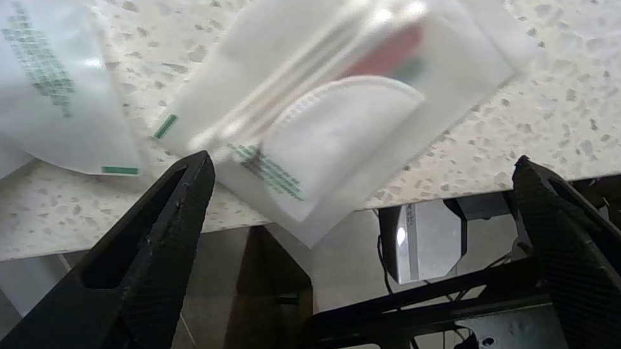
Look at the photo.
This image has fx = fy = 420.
(1) Please compute the straight-line distance between point <611, 236> and the counter at <591, 53>.
Solution: About 0.064 meters, straight-line.
(2) Range to the counter at <591, 53>?
Solution: Its depth is about 0.122 meters.
(3) Is the separation between point <611, 236> and the camera under 0.15 meters?
Solution: yes
